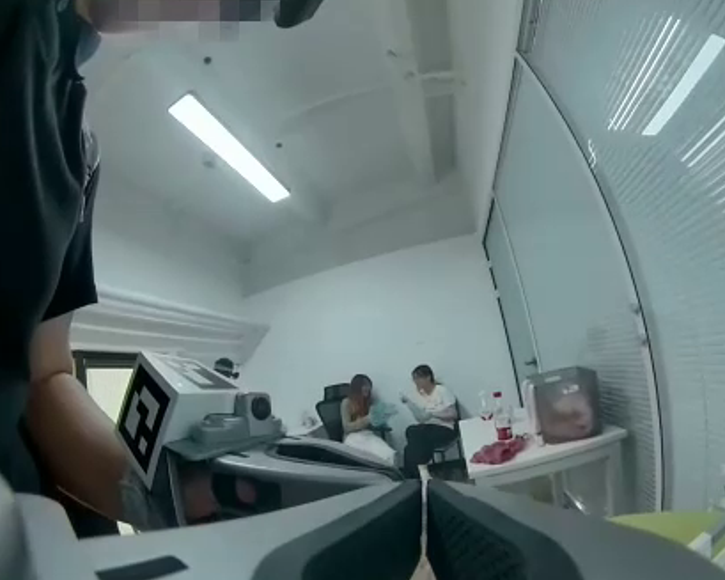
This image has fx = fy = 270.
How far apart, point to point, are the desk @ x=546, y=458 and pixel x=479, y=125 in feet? 6.8
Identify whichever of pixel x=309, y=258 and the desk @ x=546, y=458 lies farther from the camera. pixel x=309, y=258
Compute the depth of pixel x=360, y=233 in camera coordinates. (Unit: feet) 10.7
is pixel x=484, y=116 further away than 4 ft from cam Yes.
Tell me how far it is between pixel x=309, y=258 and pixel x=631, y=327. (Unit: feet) 10.7
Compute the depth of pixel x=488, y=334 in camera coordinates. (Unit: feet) 8.2
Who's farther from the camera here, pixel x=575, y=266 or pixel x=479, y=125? pixel x=479, y=125
